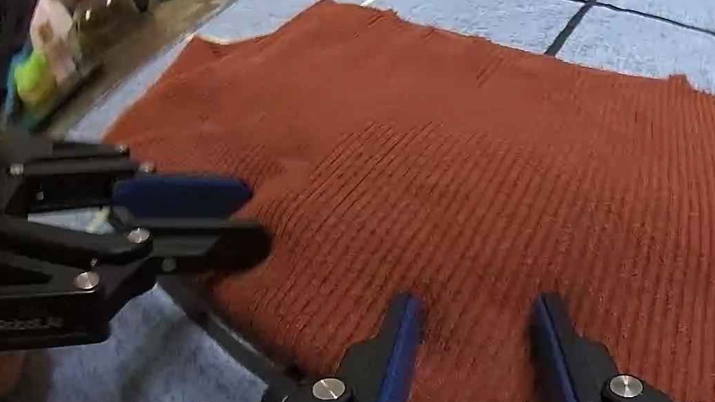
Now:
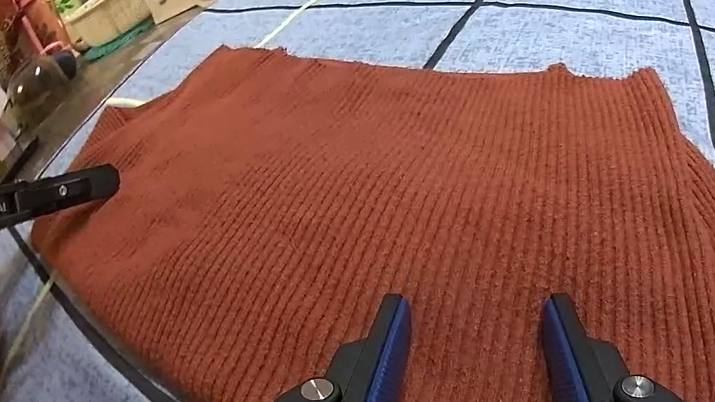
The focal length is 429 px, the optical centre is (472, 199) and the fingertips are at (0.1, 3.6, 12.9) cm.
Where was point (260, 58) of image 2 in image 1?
[370, 17]
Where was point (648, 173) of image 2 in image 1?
out of view
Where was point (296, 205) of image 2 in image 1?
[429, 167]
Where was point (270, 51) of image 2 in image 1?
[381, 12]
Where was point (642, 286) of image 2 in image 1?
out of view
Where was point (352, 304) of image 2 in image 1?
[487, 270]
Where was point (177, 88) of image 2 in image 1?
[274, 33]
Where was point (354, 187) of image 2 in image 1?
[490, 157]
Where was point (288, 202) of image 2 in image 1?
[420, 163]
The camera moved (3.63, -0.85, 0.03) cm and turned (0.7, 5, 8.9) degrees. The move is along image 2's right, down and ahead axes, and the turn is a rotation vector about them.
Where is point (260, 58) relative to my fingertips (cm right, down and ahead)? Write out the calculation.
Same point in image 1: (370, 17)
Lens distortion: too large to triangulate
Depth ≈ 25.3 cm
Right of the camera ≈ -14.3 cm
Down from the camera ≈ -9.6 cm
Offset = (right, down, depth) - fingertips = (-14.3, -9.6, 25.3) - (0.1, 3.6, 12.9) = (-14.4, -13.2, 12.4) cm
Between the fingers? no
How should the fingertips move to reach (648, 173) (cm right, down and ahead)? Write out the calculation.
Same point in image 1: out of view, so can't triangulate
Depth ≈ 15.5 cm
Right of the camera ≈ 6.8 cm
Down from the camera ≈ -1.0 cm
Offset = (right, down, depth) - fingertips = (6.8, -1.0, 15.5) - (0.1, 3.6, 12.9) = (6.7, -4.6, 2.6) cm
Between the fingers? no
